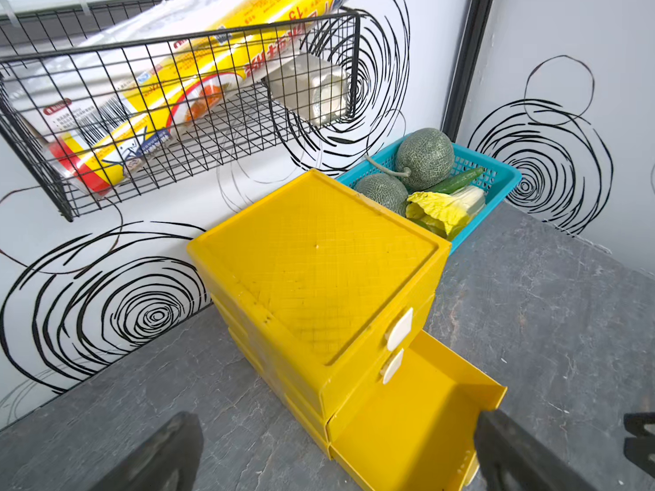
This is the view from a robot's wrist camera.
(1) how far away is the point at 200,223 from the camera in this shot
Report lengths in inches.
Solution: Approximately 19.1 in.
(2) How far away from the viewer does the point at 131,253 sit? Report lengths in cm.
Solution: Approximately 44.0 cm.
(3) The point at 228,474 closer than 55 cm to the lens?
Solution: Yep.
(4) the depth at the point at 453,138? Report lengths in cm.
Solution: Approximately 77.0 cm.
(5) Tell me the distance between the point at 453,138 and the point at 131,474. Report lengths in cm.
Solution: Approximately 85.5 cm.
